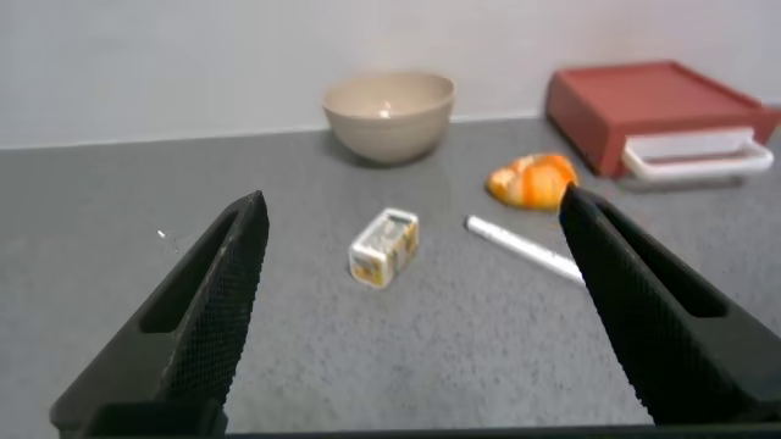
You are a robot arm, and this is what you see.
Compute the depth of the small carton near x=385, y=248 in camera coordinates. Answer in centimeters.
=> Approx. 38.1 centimeters.
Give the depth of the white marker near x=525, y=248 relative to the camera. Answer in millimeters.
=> Approx. 408 millimeters.
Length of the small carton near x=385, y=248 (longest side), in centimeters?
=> Approx. 9.0 centimeters.
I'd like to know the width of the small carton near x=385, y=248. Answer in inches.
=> Approx. 2.1 inches.
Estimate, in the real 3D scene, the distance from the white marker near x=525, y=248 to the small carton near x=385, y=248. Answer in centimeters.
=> Approx. 14.8 centimeters.
